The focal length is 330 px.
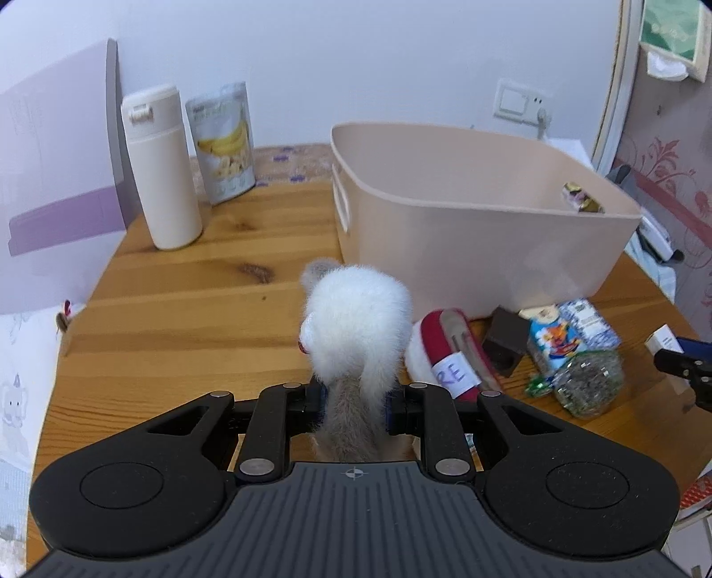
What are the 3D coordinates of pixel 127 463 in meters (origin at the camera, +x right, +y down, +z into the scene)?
(-0.049, 0.037, 0.052)

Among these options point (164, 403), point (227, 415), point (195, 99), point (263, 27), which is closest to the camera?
point (227, 415)

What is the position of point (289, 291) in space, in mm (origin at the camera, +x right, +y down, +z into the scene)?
(-60, 0, 299)

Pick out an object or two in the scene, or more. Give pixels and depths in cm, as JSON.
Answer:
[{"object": "round wooden table", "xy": [187, 311], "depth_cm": 27.2}, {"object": "beige bin", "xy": [467, 240], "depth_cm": 19.8}]

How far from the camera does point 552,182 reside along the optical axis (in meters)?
0.366

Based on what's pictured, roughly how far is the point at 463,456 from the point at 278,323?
0.224m

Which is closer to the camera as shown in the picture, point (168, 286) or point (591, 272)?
point (591, 272)

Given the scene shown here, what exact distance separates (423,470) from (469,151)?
390 millimetres

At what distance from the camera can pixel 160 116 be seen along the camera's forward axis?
0.243m

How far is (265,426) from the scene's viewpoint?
76mm

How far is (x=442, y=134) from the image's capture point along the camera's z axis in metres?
0.347

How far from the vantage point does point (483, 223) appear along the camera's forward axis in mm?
189

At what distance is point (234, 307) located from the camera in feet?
0.919

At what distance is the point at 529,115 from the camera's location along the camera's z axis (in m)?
0.640

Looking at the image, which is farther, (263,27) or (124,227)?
(124,227)

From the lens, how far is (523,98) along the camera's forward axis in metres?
0.607

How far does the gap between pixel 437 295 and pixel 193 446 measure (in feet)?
0.656

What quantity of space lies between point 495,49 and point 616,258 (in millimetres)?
566
